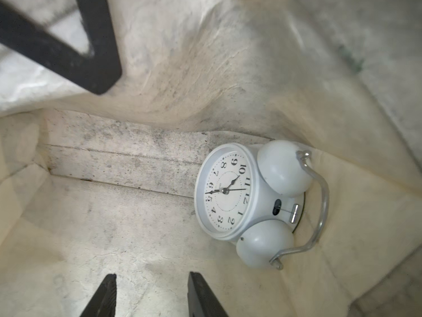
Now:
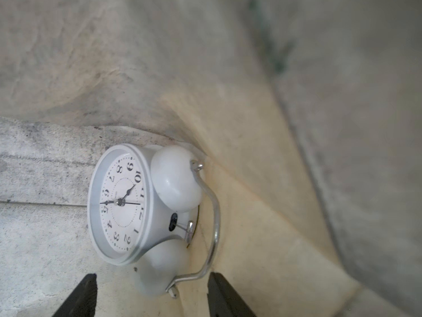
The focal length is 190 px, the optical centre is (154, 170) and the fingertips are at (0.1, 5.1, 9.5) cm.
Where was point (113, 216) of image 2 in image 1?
[217, 203]
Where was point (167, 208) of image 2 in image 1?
[272, 191]
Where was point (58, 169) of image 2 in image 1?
[171, 167]
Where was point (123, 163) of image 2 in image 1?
[227, 159]
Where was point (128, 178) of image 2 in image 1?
[232, 171]
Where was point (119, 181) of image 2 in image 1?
[223, 174]
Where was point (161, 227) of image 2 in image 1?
[265, 209]
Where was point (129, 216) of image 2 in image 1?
[233, 202]
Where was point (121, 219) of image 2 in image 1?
[224, 205]
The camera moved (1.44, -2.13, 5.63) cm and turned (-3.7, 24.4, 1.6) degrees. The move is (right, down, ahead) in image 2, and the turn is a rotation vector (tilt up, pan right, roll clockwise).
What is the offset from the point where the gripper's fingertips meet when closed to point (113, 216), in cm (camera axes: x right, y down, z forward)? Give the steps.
In image 1: (217, 203)
Lens distortion: small
Corrected for the turn = (217, 203) rotated by (3.7, -24.4, -1.6) degrees = (134, 189)
Parallax in y = 189 - 216 = -27 px
Pixels from centre = 189 - 170 = 19 px
Depth = (focal length * move down - pixels from centre * move ahead) / parallax = (190 * (-2.13) - 19 * 5.63) / (-27) = (-404.7 - 106.97) / (-27) = -511.67 / (-27) = 19.0 cm
Right of the camera: about -4.1 cm
Down from the camera: about 4.3 cm
Offset = (right, down, depth) - fingertips = (-4.1, 4.3, 19.0) - (0.1, 5.1, 9.5) = (-4.2, -0.8, 9.5) cm
Between the fingers? no
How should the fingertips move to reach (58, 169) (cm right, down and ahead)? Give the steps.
In image 1: (171, 167)
Lens distortion: small
Corrected for the turn = (171, 167) rotated by (3.7, -24.4, -1.6) degrees = (87, 155)
Parallax in x = 87 - 58 = 29 px
Pixels from centre = 87 - 154 = -67 px
Depth = (focal length * move right - pixels from centre * move ahead) / parallax = (190 * 1.44 - (-67) * 5.63) / 29 = (273.6 - (-377.21)) / 29 = 650.81 / 29 = 22.4 cm
Right of the camera = (x - centre x) * depth / focal length = (58 - 154) * 22.4 / 190 = -11.3 cm
Down from the camera = (y - centre y) * depth / focal length = (169 - 170) * 22.4 / 190 = -0.1 cm
Offset = (right, down, depth) - fingertips = (-11.3, -0.1, 22.4) - (0.1, 5.1, 9.5) = (-11.4, -5.2, 12.9) cm
Between the fingers? no
